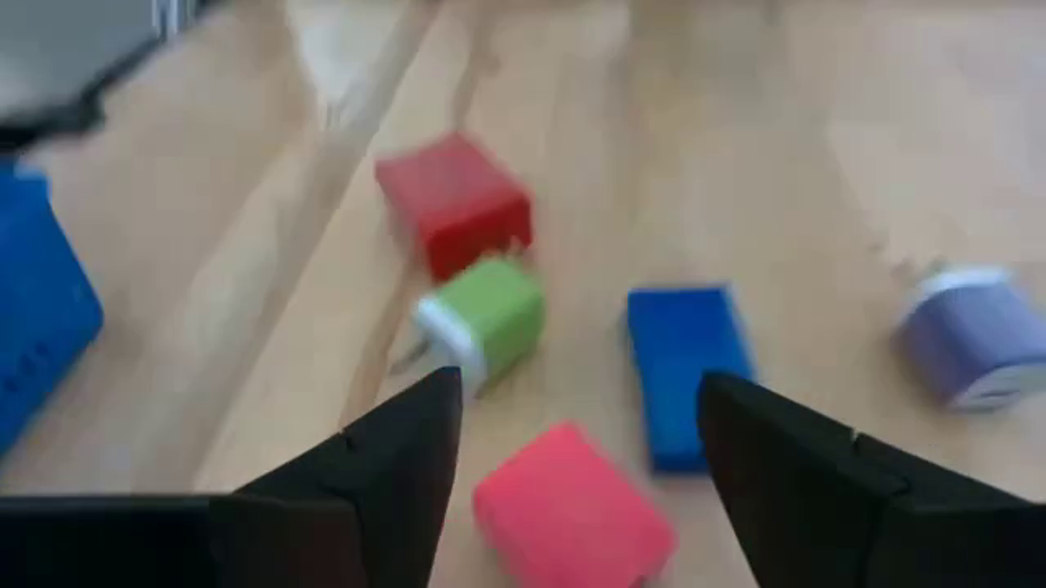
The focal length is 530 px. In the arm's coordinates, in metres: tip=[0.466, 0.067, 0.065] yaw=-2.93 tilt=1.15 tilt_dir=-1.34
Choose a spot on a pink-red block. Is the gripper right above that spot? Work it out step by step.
Pink-red block: pixel (572, 515)
Going straight down, the gripper lands at: (575, 457)
Error right in the picture ≈ -0.002 m
Error up in the picture ≈ -0.014 m
Picture right, in the arm's axes = (cos(yaw), sin(yaw)) = (cos(-2.93), sin(-2.93)) = (-0.978, -0.210)
Picture up, in the arm's axes = (-sin(yaw), cos(yaw)) = (0.210, -0.978)
Move = error right × picture right + error up × picture up = -0.002 × (-0.978, -0.210) + (-0.014) × (0.210, -0.978) = (-0.001, 0.014) m
New position = tip + move = (0.466, 0.067) + (-0.001, 0.014) = (0.465, 0.081) m
Length of the move = √((-0.001)² + 0.014²) = 0.014 m
Lined up (within 0.02 m)? 0.014 < 0.02, so yes
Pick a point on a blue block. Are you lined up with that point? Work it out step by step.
Blue block: pixel (687, 374)
Going straight down, the gripper lands at: (575, 457)
Error right in the picture ≈ 0.036 m
Error up in the picture ≈ 0.033 m
Picture right, in the arm's axes = (cos(yaw), sin(yaw)) = (cos(-2.93), sin(-2.93)) = (-0.978, -0.210)
Picture up, in the arm's axes = (-sin(yaw), cos(yaw)) = (0.210, -0.978)
Move = error right × picture right + error up × picture up = 0.036 × (-0.978, -0.210) + 0.033 × (0.210, -0.978) = (-0.028, -0.040) m
New position = tip + move = (0.466, 0.067) + (-0.028, -0.040) = (0.438, 0.027) m
Length of the move = √((-0.028)² + (-0.040)²) = 0.049 m
Lined up (within 0.02 m)? 0.049 ≥ 0.02, so no
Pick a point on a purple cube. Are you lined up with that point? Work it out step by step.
Purple cube: pixel (976, 334)
Going straight down, the gripper lands at: (575, 457)
Error right in the picture ≈ 0.120 m
Error up in the picture ≈ 0.038 m
Picture right, in the arm's axes = (cos(yaw), sin(yaw)) = (cos(-2.93), sin(-2.93)) = (-0.978, -0.210)
Picture up, in the arm's axes = (-sin(yaw), cos(yaw)) = (0.210, -0.978)
Move = error right × picture right + error up × picture up = 0.120 × (-0.978, -0.210) + 0.038 × (0.210, -0.978) = (-0.109, -0.062) m
New position = tip + move = (0.466, 0.067) + (-0.109, -0.062) = (0.357, 0.005) m
Length of the move = √((-0.109)² + (-0.062)²) = 0.125 m
Lined up (within 0.02 m)? 0.125 ≥ 0.02, so no
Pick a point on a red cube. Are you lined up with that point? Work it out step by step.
Red cube: pixel (453, 203)
Going straight down, the gripper lands at: (575, 457)
Error right in the picture ≈ -0.040 m
Error up in the picture ≈ 0.104 m
Picture right, in the arm's axes = (cos(yaw), sin(yaw)) = (cos(-2.93), sin(-2.93)) = (-0.978, -0.210)
Picture up, in the arm's axes = (-sin(yaw), cos(yaw)) = (0.210, -0.978)
Move = error right × picture right + error up × picture up = -0.040 × (-0.978, -0.210) + 0.104 × (0.210, -0.978) = (0.061, -0.093) m
New position = tip + move = (0.466, 0.067) + (0.061, -0.093) = (0.527, -0.026) m
Length of the move = √(0.061² + (-0.093)²) = 0.111 m
Lined up (within 0.02 m)? 0.111 ≥ 0.02, so no
